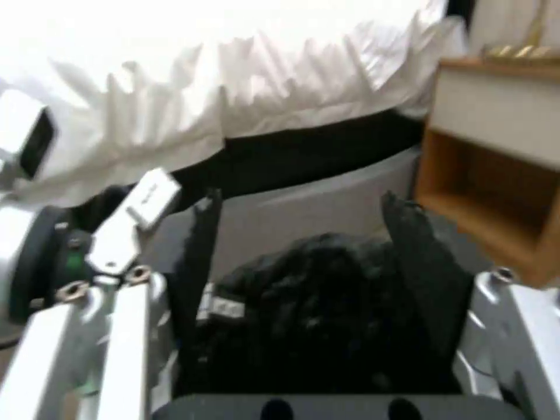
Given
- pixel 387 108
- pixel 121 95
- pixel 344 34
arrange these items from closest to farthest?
pixel 121 95
pixel 344 34
pixel 387 108

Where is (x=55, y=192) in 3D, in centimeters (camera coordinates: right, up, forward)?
(-42.3, 2.8, 52.9)

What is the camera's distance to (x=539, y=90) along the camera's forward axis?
0.700m

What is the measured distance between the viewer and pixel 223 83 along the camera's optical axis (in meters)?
0.603

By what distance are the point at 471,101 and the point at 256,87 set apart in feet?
2.137

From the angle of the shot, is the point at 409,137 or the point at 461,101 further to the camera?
the point at 409,137

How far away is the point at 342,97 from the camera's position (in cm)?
80.4

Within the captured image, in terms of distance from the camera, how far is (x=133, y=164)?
0.582 meters

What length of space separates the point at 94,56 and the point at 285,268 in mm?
470

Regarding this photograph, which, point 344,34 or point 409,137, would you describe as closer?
point 344,34

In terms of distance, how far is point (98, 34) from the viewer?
49.8 centimetres

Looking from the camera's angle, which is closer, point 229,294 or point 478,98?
point 229,294

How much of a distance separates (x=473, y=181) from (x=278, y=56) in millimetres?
933

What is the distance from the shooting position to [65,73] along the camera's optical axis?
0.481m

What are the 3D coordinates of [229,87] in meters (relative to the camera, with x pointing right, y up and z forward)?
(-0.111, 0.203, 0.615)

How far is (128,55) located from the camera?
1.693 ft

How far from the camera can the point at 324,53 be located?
0.727 m

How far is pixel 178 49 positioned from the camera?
553 mm

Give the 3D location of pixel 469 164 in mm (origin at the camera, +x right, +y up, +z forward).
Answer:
(763, 145, 1140)

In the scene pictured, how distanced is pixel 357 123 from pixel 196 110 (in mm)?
516

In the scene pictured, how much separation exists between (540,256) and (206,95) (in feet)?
3.010

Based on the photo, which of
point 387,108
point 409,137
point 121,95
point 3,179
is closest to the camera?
point 3,179

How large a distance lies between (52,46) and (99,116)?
10.1 cm
